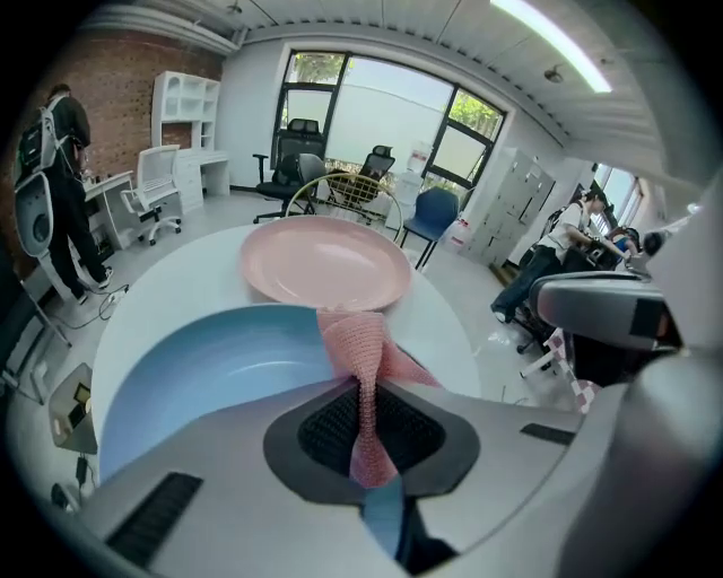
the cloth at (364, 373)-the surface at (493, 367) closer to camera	the cloth at (364, 373)
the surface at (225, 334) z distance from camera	0.12 meters
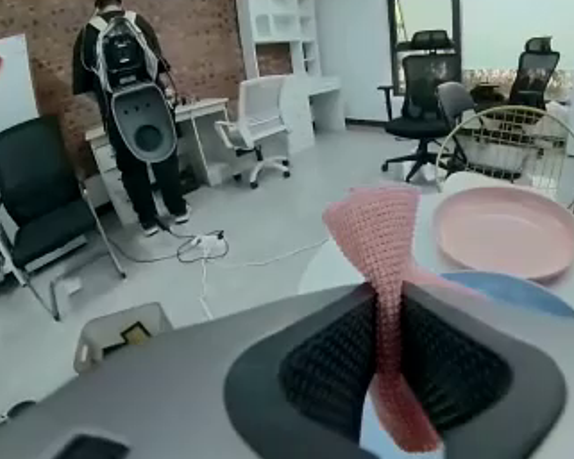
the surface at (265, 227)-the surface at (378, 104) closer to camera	the surface at (265, 227)
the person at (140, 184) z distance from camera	1.86 meters
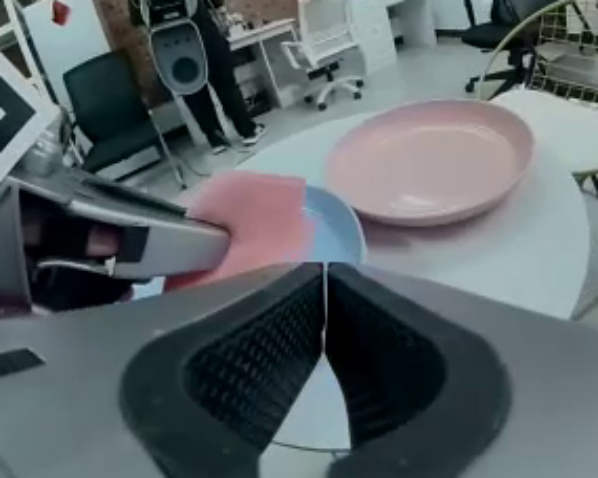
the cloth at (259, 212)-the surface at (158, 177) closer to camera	the cloth at (259, 212)
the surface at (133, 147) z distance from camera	1.67 meters
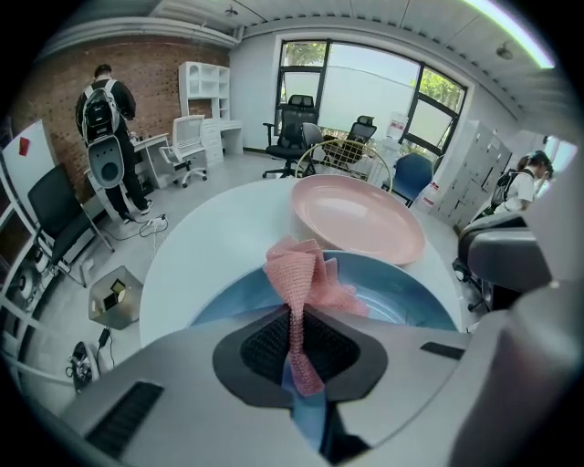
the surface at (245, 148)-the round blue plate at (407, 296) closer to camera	the round blue plate at (407, 296)
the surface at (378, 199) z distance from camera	0.29 meters
